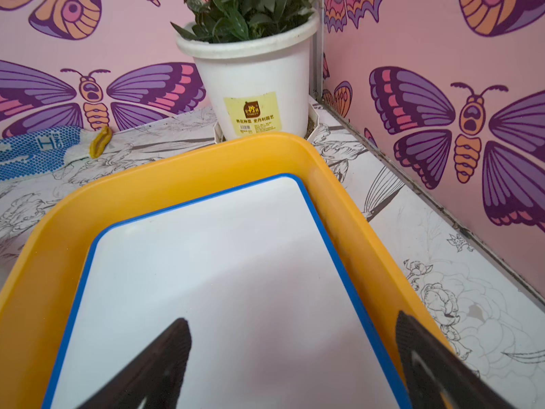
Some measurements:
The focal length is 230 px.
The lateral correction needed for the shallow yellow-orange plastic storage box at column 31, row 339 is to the left.
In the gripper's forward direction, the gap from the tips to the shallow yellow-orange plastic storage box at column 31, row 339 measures 4 centimetres.
